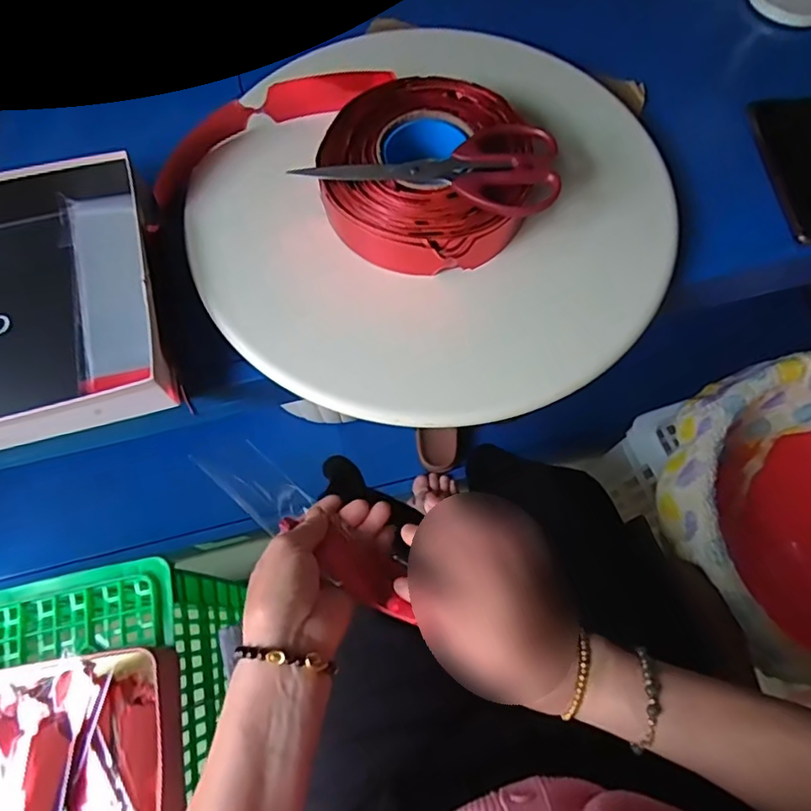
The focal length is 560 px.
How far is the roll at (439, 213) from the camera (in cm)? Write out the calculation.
Opposite edges: (319, 189), (535, 191)
Physical span across the line of sight ≈ 17.8 cm
Span in the image = √((535 − 319)² + (191 − 189)²) = 216 px
Depth = focal length × physical span ÷ span in the image = 560 × 17.8 ÷ 216 = 46.1 cm
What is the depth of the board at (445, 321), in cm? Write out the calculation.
Opposite edges: (183, 228), (680, 228)
Physical span across the line of sight ≈ 41.3 cm
Span in the image = 680 − 183 = 497 px
Depth = focal length × physical span ÷ span in the image = 560 × 41.3 ÷ 497 = 46.5 cm
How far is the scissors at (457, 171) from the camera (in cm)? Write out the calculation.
Opposite edges: (287, 173), (556, 145)
Physical span across the line of sight ≈ 20.9 cm
Span in the image = √((556 − 287)² + (173 − 145)²) = 270 px
Depth = focal length × physical span ÷ span in the image = 560 × 20.9 ÷ 270 = 43.3 cm
